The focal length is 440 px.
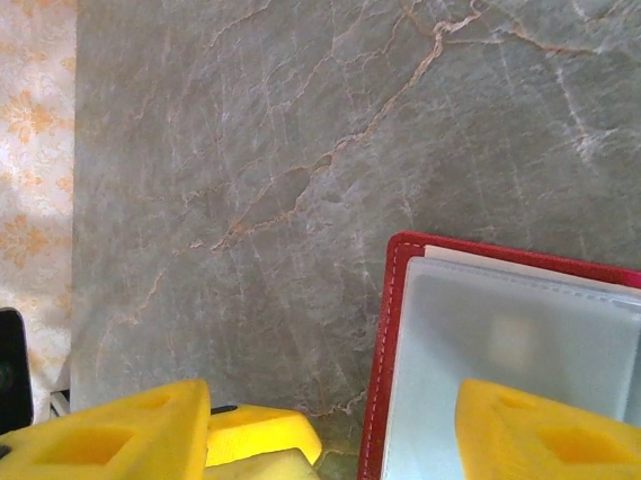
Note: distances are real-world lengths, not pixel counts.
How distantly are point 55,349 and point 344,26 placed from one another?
0.537 metres

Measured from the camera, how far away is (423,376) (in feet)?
0.384

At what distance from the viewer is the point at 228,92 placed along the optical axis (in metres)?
0.214

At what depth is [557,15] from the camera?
3.88 inches

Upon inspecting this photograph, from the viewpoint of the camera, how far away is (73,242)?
0.453 m

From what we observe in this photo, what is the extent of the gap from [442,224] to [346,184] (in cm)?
4.1

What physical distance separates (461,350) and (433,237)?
31 millimetres

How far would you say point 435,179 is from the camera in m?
0.124

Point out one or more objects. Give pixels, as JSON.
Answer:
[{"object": "clear pocket", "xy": [508, 353]}]

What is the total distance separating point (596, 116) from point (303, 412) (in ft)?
0.448

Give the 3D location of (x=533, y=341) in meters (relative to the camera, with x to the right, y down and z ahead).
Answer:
(0.047, 0.023, 0.096)

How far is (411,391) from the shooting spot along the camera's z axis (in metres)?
0.120

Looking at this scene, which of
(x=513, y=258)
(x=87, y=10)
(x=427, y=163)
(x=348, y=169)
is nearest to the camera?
(x=513, y=258)

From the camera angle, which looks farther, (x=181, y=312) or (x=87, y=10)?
(x=87, y=10)

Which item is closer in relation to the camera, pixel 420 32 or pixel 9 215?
pixel 420 32

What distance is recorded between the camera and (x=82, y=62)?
17.06 inches

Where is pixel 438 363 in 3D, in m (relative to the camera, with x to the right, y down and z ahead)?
(0.031, 0.032, 0.113)

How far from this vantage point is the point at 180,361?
25.3cm
